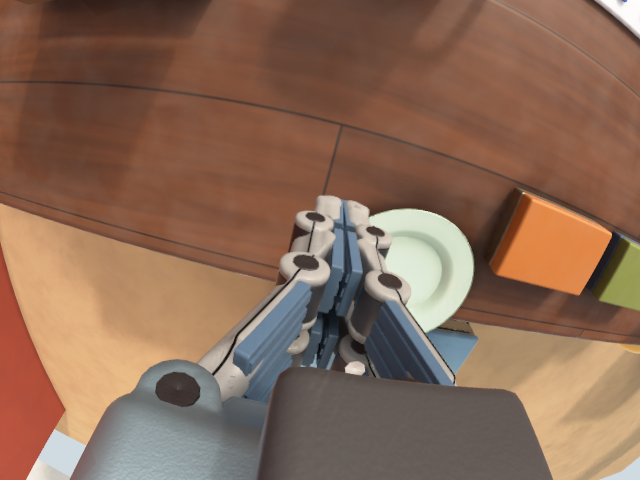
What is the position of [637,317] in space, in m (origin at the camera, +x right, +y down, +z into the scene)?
(0.510, 0.125, 0.347)

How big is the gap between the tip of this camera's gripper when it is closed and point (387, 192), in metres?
0.15

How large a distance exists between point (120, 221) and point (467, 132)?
13.85 inches

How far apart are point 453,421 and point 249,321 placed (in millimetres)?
50

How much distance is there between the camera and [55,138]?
26.7 cm

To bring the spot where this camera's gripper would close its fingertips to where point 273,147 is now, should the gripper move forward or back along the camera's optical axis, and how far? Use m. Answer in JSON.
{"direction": "forward", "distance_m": 0.122}

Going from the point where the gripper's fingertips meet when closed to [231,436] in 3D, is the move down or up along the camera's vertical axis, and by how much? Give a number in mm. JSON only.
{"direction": "down", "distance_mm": 20}

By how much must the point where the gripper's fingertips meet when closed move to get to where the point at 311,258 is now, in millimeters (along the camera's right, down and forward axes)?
(-7, -4, -53)

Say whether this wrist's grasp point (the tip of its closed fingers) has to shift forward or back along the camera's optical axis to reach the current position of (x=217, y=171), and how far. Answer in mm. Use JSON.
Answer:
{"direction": "forward", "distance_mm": 133}

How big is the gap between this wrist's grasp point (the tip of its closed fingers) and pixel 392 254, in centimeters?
17.0

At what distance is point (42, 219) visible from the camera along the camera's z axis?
4.077 feet

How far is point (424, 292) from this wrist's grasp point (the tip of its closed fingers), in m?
0.21

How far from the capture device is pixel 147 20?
8.61 inches

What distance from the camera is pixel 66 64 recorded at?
0.760ft

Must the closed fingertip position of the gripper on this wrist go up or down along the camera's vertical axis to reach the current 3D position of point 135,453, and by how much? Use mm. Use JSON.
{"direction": "down", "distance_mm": 21}

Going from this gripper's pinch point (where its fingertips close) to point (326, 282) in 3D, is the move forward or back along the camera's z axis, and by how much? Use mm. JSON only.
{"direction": "back", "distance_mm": 54}

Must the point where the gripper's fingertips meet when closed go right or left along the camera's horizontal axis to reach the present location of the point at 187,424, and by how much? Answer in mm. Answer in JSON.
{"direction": "left", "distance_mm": 24}

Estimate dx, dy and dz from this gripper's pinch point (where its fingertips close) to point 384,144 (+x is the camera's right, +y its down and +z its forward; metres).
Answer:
(0.049, -0.089, 0.116)

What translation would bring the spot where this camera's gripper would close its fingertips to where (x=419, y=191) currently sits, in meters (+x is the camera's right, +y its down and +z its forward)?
(0.084, -0.052, 0.133)

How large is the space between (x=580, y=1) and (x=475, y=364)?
169.3 cm
